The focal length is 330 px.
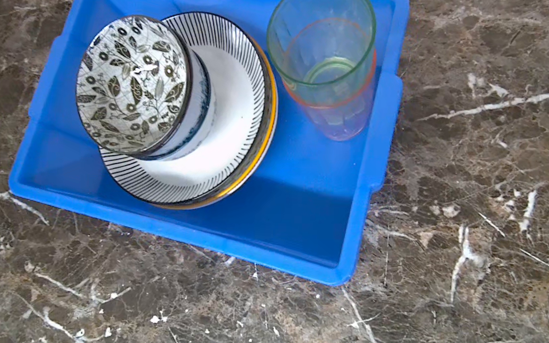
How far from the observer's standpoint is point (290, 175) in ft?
1.232

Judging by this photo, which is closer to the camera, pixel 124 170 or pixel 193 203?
pixel 193 203

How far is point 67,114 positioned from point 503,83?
47.7cm

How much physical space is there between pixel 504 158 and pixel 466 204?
0.191ft

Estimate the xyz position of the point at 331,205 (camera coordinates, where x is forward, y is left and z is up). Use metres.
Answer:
(0.351, -0.062, -0.035)

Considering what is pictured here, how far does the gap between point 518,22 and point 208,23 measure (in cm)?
33.6

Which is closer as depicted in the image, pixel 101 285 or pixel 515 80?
pixel 515 80

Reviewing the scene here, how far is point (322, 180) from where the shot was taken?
362 millimetres

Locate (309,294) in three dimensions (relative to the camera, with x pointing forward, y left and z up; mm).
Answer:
(341, -38, -122)

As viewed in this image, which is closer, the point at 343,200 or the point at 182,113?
the point at 182,113

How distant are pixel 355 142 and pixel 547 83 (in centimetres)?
20.2

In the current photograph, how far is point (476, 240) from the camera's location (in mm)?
299

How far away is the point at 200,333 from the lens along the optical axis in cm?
37.1

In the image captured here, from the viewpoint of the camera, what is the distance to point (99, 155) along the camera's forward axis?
1.494 feet

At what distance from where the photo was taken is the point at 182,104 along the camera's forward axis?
11.96 inches

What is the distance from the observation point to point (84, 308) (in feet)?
1.411

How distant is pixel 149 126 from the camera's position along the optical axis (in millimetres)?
367

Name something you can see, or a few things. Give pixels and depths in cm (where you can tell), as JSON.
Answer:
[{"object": "pinkish cup", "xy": [338, 125], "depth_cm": 31.6}, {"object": "blue-and-white bowl", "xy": [200, 113], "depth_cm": 32.5}, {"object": "striped-rim plate", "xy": [234, 128], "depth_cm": 38.2}, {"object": "clear green cup", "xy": [321, 36]}, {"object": "black-and-white leaf bowl", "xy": [133, 83], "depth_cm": 37.4}]
